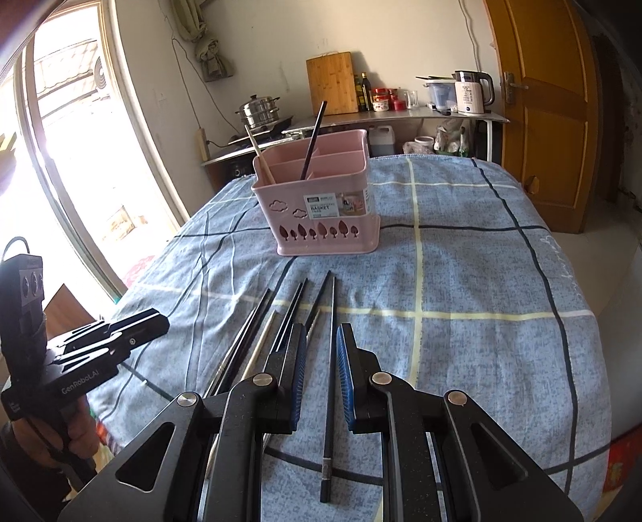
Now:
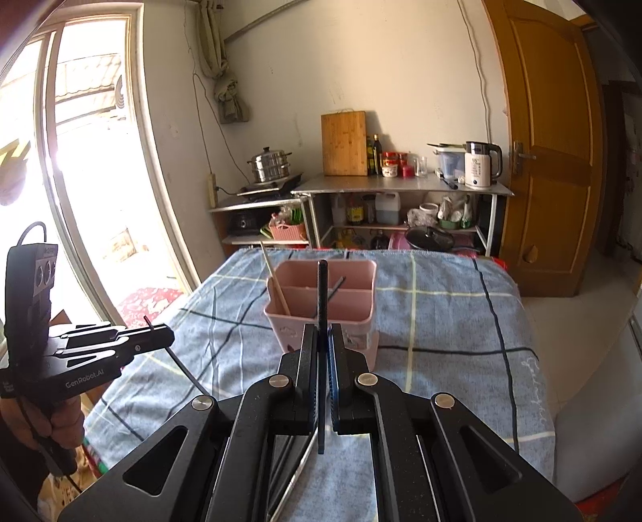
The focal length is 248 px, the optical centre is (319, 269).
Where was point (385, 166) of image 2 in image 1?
[376, 101]
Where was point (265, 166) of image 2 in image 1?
[254, 113]
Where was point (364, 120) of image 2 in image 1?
[351, 60]
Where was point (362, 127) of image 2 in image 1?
[349, 67]
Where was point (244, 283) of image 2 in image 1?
[237, 202]
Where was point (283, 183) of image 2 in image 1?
[273, 126]
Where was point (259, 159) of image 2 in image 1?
[247, 106]
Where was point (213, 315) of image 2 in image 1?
[205, 233]
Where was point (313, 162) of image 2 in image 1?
[303, 106]
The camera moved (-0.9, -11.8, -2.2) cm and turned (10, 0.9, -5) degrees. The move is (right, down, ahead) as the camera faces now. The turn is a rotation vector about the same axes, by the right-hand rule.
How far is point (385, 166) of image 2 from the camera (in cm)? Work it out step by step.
Match in image 1: (376, 101)
Lens distortion: too large to triangulate
Depth ~ 140.6 cm
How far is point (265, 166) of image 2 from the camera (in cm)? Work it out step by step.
Match in image 1: (254, 113)
Lens distortion: too large to triangulate
Depth ~ 144.3 cm
